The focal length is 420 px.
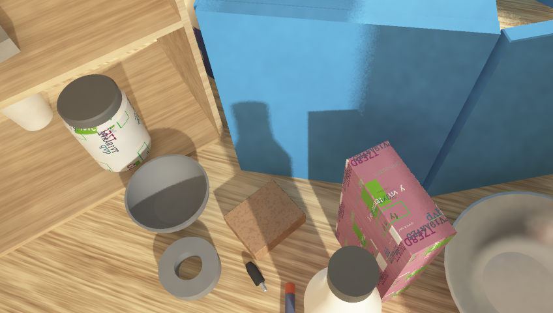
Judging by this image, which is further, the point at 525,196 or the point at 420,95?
the point at 525,196

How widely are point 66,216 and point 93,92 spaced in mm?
165

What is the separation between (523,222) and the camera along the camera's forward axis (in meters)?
0.47

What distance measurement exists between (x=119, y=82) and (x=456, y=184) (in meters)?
0.49

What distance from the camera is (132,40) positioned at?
38.6 centimetres

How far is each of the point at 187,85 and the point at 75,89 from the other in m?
0.17

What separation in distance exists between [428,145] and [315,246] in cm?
17.3

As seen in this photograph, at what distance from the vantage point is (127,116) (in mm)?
489

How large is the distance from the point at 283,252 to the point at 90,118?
0.26m

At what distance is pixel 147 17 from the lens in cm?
40.1

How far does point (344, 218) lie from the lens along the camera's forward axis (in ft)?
1.39

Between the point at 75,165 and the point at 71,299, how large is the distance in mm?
177

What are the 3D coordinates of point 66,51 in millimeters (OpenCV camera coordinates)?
(-194, -97, 385)

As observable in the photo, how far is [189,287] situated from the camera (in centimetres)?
45.6

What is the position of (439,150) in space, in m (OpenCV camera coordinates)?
(0.166, -0.006, 0.427)

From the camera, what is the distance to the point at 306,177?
20.98 inches

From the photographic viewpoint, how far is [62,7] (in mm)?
417

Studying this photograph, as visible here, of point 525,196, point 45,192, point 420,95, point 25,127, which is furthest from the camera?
point 25,127

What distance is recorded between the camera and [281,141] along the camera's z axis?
468 millimetres

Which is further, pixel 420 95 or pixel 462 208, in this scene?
pixel 462 208

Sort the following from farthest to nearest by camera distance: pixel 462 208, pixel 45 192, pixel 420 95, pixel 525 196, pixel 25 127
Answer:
1. pixel 25 127
2. pixel 45 192
3. pixel 462 208
4. pixel 525 196
5. pixel 420 95

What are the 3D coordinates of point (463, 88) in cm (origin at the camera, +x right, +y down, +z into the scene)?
(15.5, -5.6, 34.5)

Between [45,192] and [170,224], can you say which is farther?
[45,192]
